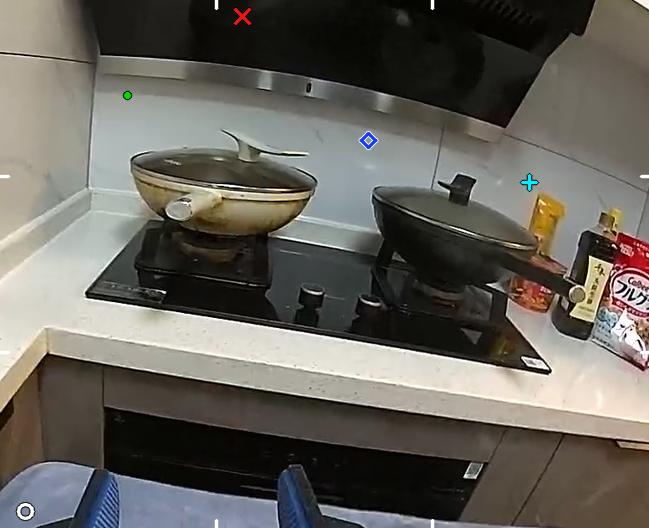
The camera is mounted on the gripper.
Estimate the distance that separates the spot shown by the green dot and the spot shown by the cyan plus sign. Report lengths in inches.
38.5

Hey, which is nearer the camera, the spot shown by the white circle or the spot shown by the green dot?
spot shown by the white circle

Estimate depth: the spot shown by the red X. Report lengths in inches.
36.2

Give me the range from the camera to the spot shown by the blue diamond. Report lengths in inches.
45.6

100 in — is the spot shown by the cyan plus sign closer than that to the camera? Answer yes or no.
yes

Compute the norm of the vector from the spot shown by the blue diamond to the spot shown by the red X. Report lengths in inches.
15.6

